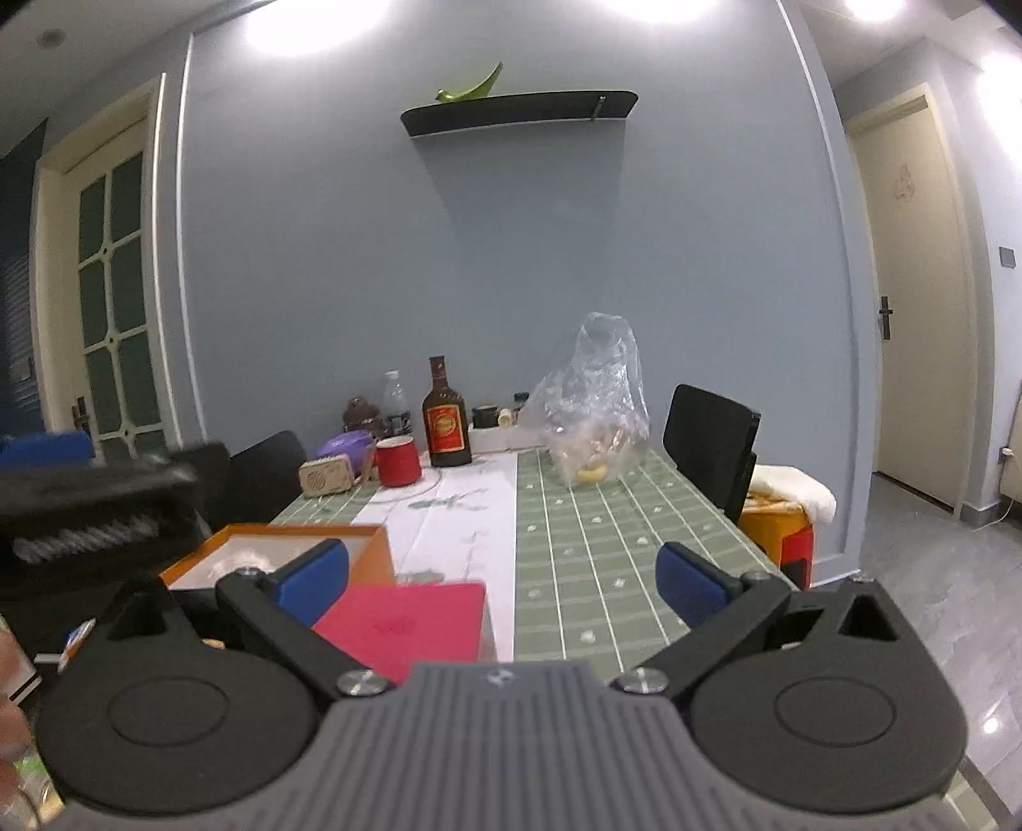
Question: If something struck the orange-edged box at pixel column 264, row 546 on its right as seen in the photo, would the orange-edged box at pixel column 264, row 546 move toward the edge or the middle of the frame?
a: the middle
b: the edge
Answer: b: the edge

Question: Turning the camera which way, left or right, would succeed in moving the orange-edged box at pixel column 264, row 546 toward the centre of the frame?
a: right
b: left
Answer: b: left

